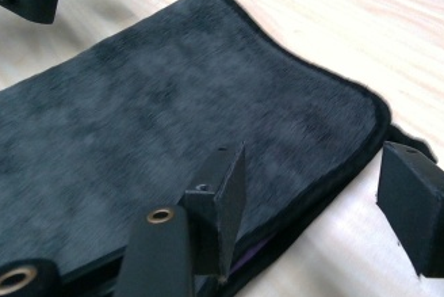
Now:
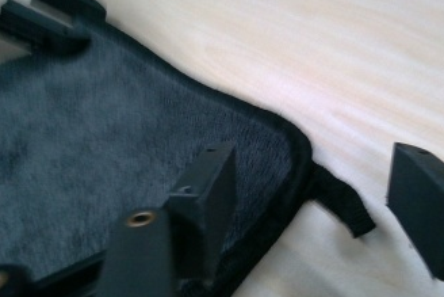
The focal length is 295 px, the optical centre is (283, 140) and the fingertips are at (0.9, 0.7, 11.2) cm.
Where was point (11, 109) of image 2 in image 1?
[155, 59]
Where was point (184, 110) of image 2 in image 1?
[292, 74]
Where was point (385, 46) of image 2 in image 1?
[440, 46]
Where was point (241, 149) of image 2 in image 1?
[339, 107]
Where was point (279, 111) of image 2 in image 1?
[365, 85]
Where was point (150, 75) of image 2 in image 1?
[261, 45]
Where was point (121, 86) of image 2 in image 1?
[238, 50]
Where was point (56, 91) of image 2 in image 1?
[187, 49]
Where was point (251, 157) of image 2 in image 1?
[347, 113]
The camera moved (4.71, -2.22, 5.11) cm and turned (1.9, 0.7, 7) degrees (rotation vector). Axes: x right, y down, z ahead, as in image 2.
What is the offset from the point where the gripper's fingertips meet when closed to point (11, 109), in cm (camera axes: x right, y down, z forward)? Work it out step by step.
In image 1: (155, 59)
Lens distortion: small
Without the rotation = (155, 59) rotated by (-1.9, -0.7, -7) degrees = (143, 85)
Parallax in x = 143 - 11 = 132 px
Pixels from centre = 143 - 283 = -140 px
Depth = (focal length * move right - pixels from centre * move ahead) / parallax = (295 * 4.71 - (-140) * 5.11) / 132 = (1389.45 - (-715.4)) / 132 = 2104.85 / 132 = 15.9 cm
Right of the camera = (x - centre x) * depth / focal length = (11 - 283) * 15.9 / 295 = -14.7 cm
Down from the camera = (y - centre y) * depth / focal length = (109 - 140) * 15.9 / 295 = -1.7 cm
Offset = (right, down, depth) - fingertips = (-14.7, -1.7, 15.9) - (0.9, 0.7, 11.2) = (-15.6, -2.4, 4.7) cm
Between the fingers? no
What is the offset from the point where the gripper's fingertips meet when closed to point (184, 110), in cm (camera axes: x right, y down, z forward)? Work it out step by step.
In image 1: (292, 74)
Lens distortion: small
Without the rotation = (292, 74) rotated by (-1.9, -0.7, -7) degrees = (281, 84)
Parallax in x = 281 - 184 = 97 px
Pixels from centre = 281 - 283 = -2 px
Depth = (focal length * move right - pixels from centre * move ahead) / parallax = (295 * 4.71 - (-2) * 5.11) / 97 = (1389.45 - (-10.22)) / 97 = 1399.67 / 97 = 14.4 cm
Right of the camera = (x - centre x) * depth / focal length = (184 - 283) * 14.4 / 295 = -4.8 cm
Down from the camera = (y - centre y) * depth / focal length = (110 - 140) * 14.4 / 295 = -1.5 cm
Offset = (right, down, depth) - fingertips = (-4.8, -1.5, 14.4) - (0.9, 0.7, 11.2) = (-5.7, -2.2, 3.2) cm
Between the fingers? no
